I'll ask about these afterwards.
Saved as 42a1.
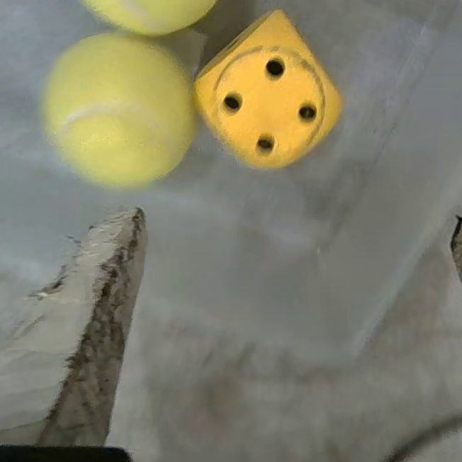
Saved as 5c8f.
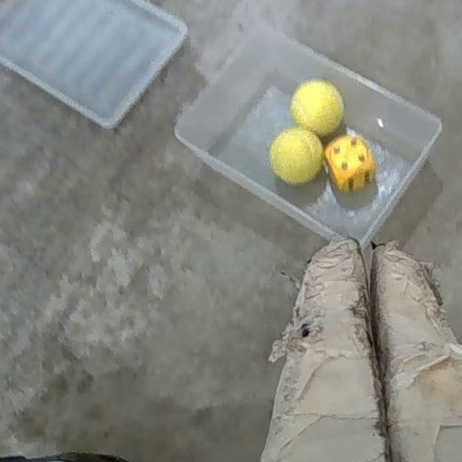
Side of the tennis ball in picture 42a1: left.
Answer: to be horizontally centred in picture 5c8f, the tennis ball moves left.
